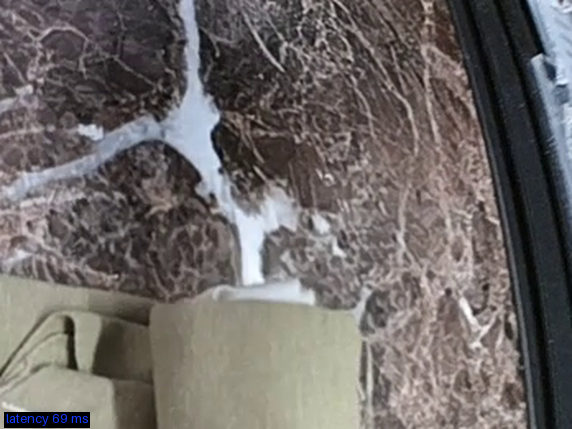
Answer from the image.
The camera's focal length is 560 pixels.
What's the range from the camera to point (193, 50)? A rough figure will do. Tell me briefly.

Somewhere near 13 centimetres.

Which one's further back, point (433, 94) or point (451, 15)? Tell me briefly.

Point (451, 15) is deeper.

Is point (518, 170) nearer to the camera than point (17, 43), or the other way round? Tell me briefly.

Closer: point (17, 43)

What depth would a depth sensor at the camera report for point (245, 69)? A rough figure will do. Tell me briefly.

14 centimetres, roughly.

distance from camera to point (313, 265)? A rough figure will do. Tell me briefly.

It's 13 centimetres away.

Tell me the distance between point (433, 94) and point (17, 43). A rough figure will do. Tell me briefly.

Roughly 13 centimetres in a straight line.

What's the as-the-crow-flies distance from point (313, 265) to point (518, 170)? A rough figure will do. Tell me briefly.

Around 11 centimetres, point to point.

